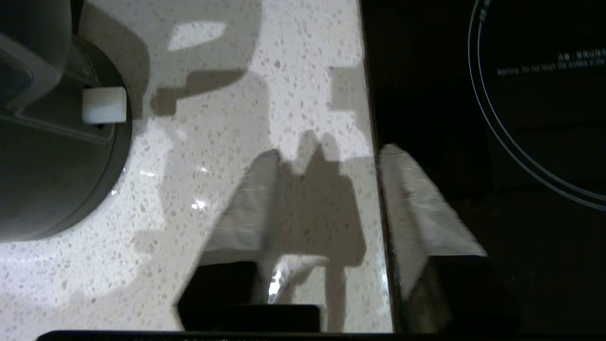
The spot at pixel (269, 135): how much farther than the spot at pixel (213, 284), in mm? 119
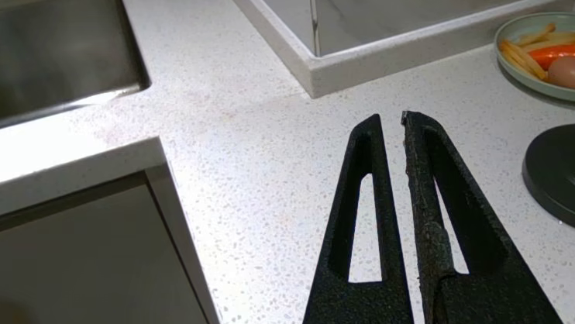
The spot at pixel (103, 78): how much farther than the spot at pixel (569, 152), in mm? 572
